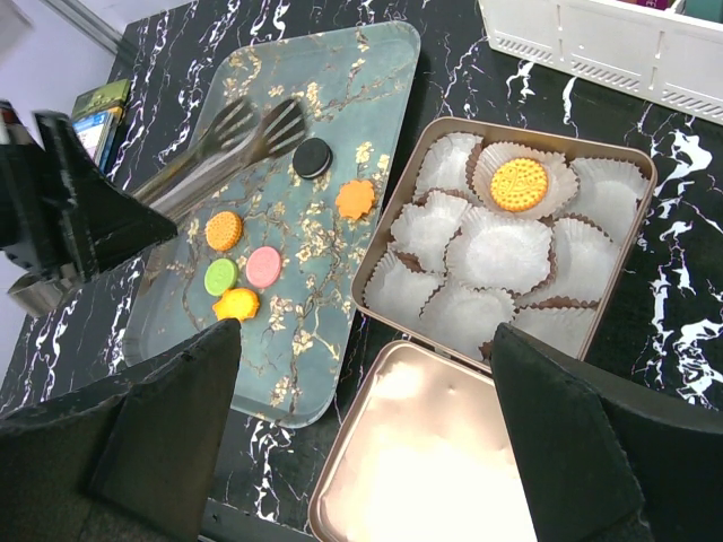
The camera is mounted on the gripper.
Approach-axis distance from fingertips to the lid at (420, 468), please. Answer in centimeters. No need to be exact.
3 centimeters

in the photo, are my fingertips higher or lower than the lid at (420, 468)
higher

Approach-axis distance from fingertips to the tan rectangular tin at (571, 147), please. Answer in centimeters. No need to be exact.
21 centimeters

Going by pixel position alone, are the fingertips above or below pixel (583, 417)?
above

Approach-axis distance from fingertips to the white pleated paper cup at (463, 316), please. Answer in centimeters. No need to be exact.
12 centimeters

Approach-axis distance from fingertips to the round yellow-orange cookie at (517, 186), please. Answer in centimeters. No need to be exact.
22 centimeters

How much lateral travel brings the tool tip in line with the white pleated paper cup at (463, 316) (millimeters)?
81 millimeters right

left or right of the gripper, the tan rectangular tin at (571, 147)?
right

